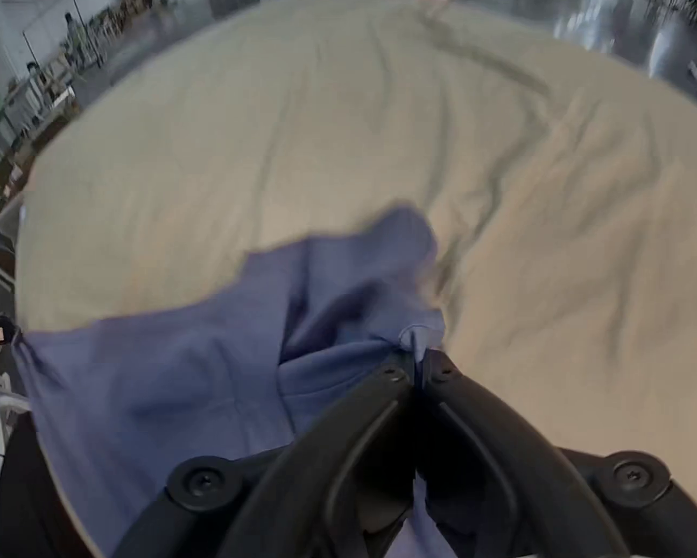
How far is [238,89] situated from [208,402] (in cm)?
46.5

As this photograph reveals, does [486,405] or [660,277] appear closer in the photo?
[486,405]

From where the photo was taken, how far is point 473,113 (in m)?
0.304

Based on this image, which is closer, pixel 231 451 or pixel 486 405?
pixel 486 405

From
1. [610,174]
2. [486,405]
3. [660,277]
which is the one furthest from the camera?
[610,174]

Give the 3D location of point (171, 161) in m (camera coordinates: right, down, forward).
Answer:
(-0.259, -0.150, 0.374)

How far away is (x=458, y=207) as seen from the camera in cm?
25.3

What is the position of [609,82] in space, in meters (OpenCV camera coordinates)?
(0.421, -0.315, 0.299)

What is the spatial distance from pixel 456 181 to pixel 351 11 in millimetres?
637

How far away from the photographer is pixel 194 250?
0.291m

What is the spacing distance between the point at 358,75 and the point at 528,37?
37.2 centimetres

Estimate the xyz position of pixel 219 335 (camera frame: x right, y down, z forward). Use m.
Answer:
(-0.091, 0.041, 0.206)

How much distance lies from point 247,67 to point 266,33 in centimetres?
21.4

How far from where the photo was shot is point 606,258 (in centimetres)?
20.2

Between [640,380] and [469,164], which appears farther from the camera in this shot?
[469,164]

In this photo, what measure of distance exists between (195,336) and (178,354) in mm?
20

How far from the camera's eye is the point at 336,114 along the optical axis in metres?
0.343

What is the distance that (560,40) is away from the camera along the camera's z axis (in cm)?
37.8

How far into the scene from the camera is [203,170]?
13.60 inches

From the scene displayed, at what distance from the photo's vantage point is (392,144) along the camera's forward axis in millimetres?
301

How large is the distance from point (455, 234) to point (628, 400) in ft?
0.659

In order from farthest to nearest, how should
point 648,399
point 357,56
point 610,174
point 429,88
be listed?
point 357,56, point 429,88, point 610,174, point 648,399

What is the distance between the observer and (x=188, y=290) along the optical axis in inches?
10.74
